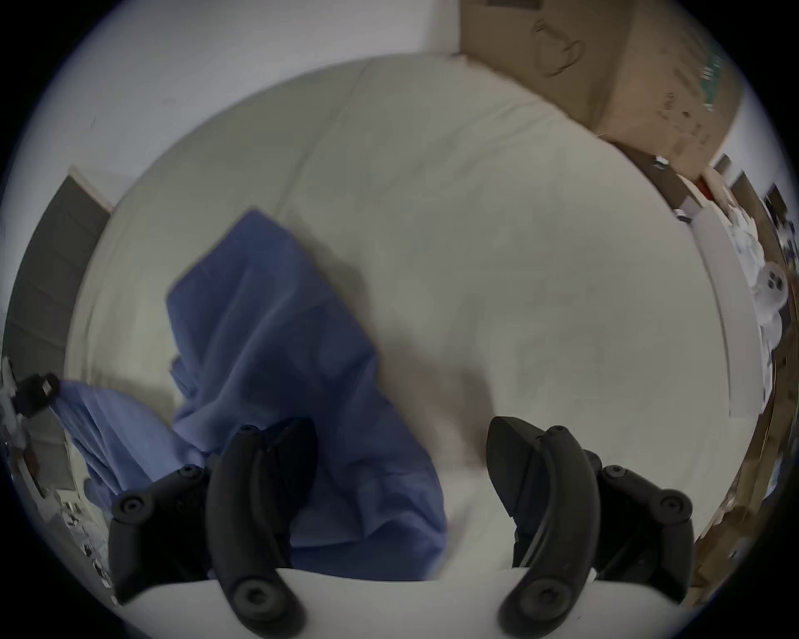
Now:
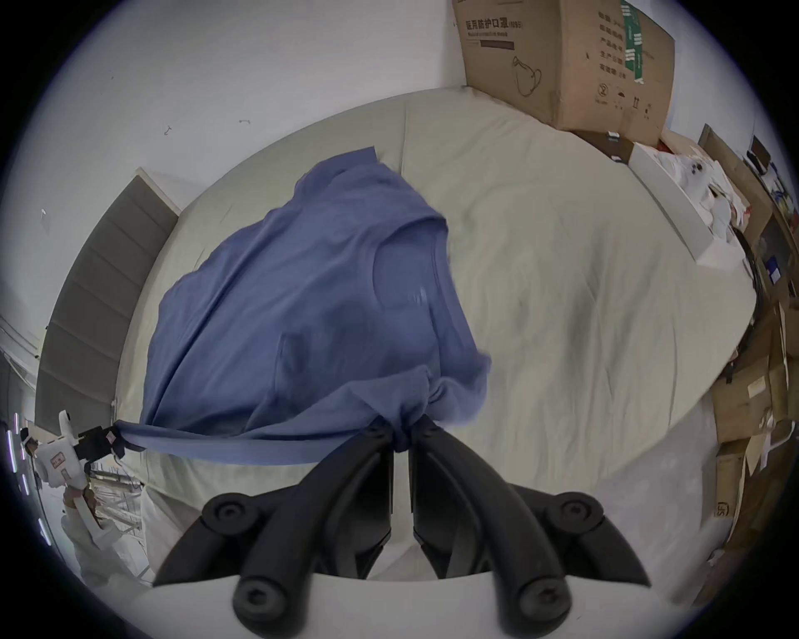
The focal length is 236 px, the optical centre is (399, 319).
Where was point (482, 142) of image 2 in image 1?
[473, 139]
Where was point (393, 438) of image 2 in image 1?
on the gripper
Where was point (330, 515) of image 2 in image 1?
on the gripper
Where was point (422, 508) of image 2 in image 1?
on the gripper
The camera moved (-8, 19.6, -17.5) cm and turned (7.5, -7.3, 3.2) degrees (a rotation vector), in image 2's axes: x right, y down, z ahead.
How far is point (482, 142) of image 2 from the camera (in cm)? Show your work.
In image 1: (473, 139)
Lens distortion: too large to triangulate
Depth ≈ 35.7 cm
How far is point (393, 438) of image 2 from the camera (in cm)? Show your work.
In image 1: it moves with the camera, so can't triangulate
Depth ≈ 8.8 cm
